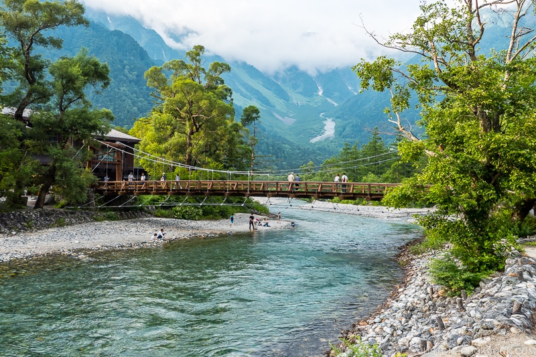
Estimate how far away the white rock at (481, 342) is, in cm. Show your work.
Edge pixels: (471, 343), (490, 340)
Actual span ≈ 33.4 cm
Span in the image = √((490 − 471)² + (343 − 340)²) = 19 px
Focal length ≈ 360 px
Depth = focal length × actual span ÷ span in the image = 360 × 33.4 ÷ 19 = 632.8 cm
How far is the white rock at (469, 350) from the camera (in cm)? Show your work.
Edge pixels: (459, 350), (477, 350)
Actual span ≈ 27.9 cm
Span in the image = 477 − 459 = 18 px
Depth = focal length × actual span ÷ span in the image = 360 × 27.9 ÷ 18 = 558.0 cm
